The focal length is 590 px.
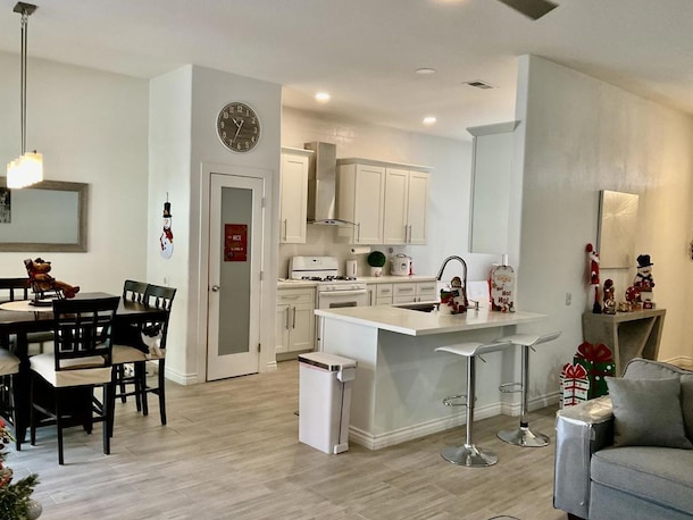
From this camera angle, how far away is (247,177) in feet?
18.5

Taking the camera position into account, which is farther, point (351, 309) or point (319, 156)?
point (319, 156)

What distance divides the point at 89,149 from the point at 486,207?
3.64 m

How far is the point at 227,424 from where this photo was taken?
4.34m

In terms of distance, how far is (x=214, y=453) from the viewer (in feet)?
12.3

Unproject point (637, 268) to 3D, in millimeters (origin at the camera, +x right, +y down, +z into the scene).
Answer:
(3022, 88, 6136)

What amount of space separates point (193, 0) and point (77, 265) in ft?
9.29

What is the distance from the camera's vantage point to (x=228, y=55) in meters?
4.89

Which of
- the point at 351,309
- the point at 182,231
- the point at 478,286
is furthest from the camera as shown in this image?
the point at 478,286

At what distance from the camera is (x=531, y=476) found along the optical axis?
3.56 metres

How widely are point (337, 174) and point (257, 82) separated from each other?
1934 millimetres

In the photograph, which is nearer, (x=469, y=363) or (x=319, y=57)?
(x=469, y=363)

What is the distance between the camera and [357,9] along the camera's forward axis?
377cm

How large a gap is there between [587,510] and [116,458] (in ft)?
8.85

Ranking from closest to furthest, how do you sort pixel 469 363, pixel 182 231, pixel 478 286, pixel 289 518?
pixel 289 518
pixel 469 363
pixel 182 231
pixel 478 286

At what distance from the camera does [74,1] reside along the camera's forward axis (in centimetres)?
380

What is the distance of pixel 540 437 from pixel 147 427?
2.79 m

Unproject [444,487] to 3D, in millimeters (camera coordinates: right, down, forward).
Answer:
(559, 1297, 3362)

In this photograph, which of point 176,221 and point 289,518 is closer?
point 289,518

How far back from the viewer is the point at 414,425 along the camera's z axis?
13.6ft

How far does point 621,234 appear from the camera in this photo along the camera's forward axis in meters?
5.79

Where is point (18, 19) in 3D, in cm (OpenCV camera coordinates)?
(-231, -170, 419)

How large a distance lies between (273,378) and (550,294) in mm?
2667
